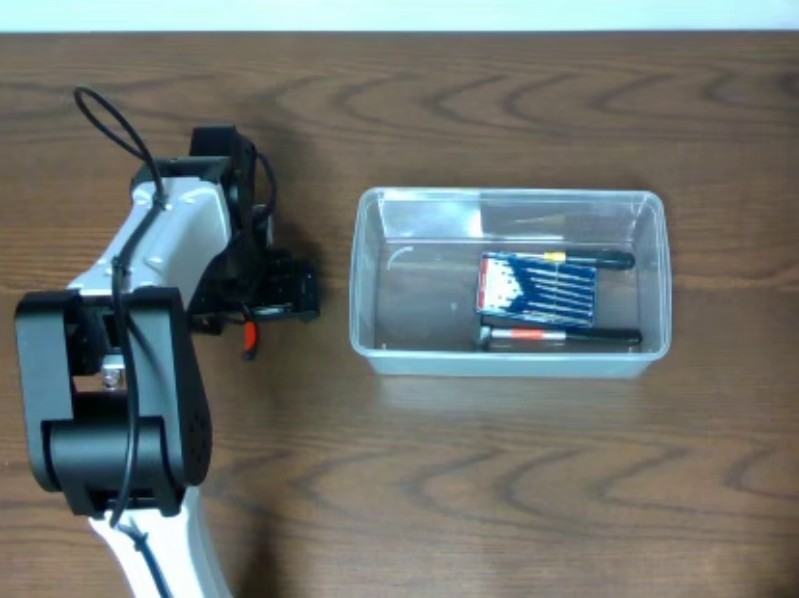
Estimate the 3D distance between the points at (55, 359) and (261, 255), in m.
0.338
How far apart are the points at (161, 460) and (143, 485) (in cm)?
2.6
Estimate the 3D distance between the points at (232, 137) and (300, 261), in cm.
16.1
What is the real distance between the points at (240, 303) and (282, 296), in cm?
4.1
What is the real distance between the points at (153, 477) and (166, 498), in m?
0.019
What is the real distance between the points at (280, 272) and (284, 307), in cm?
3.8
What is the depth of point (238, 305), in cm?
85.3
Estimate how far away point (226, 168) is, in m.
0.701
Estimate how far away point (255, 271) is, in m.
0.821
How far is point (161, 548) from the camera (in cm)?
58.0
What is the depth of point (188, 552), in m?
0.602
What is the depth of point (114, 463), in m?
0.526
